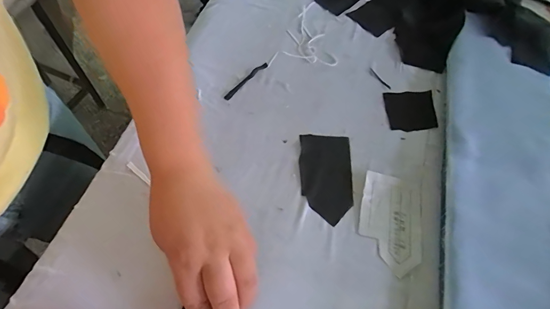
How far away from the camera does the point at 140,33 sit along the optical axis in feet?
0.853

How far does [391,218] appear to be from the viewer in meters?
0.341

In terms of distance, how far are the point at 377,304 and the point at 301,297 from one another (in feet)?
0.215

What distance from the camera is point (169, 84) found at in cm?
27.0

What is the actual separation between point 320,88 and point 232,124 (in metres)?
0.118

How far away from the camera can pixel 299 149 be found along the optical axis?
0.376 metres

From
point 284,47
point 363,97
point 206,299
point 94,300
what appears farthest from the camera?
point 284,47

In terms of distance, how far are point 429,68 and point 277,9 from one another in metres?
0.226

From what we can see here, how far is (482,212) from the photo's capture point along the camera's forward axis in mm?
322

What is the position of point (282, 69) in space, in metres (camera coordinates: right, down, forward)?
(0.010, -0.107, 0.432)

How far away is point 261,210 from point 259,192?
19mm

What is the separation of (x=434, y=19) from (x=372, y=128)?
223 millimetres

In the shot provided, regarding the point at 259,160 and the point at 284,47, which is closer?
the point at 259,160

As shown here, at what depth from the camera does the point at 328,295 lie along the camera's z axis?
0.299 metres

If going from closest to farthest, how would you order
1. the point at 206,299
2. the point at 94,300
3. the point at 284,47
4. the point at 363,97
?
the point at 206,299 → the point at 94,300 → the point at 363,97 → the point at 284,47

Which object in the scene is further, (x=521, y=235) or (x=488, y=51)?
(x=488, y=51)

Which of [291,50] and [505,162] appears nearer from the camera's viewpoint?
[505,162]

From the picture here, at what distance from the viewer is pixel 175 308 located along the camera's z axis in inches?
11.41

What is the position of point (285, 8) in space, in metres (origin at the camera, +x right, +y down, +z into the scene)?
(0.016, -0.214, 0.500)

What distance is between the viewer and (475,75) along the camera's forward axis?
1.396 feet

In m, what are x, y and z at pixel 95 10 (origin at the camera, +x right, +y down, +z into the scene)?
(-0.138, -0.111, 0.261)

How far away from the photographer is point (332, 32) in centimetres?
47.1

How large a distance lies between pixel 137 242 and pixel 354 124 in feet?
0.856
